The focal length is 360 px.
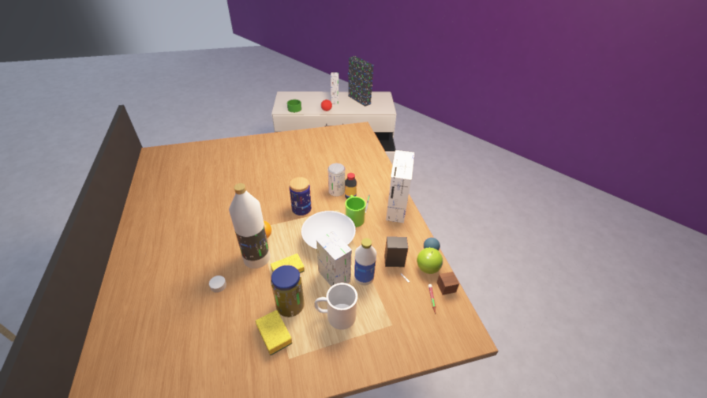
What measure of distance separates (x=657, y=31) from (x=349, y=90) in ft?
6.21

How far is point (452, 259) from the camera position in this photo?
7.442ft

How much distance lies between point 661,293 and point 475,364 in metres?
1.29

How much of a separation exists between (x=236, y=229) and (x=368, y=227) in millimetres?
475

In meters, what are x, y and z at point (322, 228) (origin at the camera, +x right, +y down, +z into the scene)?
(-0.112, 0.107, 1.295)

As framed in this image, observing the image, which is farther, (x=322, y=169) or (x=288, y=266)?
(x=322, y=169)

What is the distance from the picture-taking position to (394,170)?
1230 mm

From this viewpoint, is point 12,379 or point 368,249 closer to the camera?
point 12,379

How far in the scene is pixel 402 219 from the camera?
1.32 metres

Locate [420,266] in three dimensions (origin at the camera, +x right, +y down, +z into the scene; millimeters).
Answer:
(214, 214, 1140)

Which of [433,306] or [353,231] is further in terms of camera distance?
[353,231]

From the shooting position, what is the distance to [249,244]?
108.7cm

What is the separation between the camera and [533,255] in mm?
2309

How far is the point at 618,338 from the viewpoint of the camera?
1904 millimetres

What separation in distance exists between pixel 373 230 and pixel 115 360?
84.5cm

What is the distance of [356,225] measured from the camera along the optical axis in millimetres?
1309

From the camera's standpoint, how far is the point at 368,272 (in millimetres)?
1087
